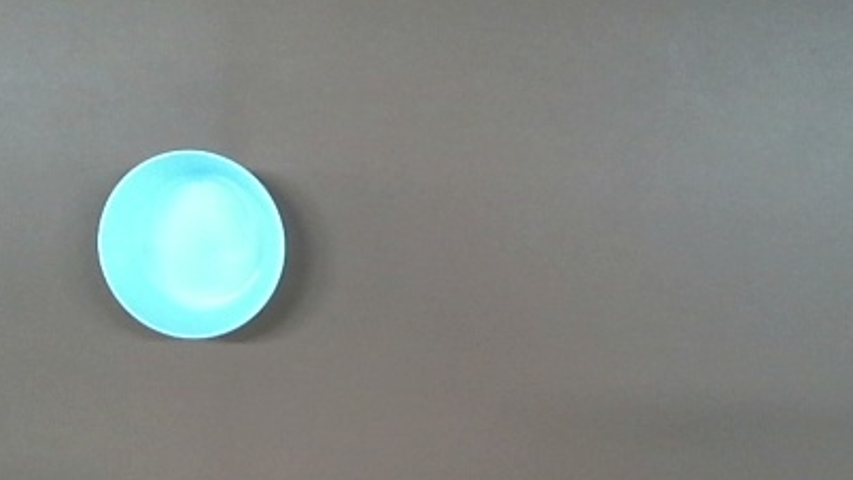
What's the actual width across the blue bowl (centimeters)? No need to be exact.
Approximately 12 cm
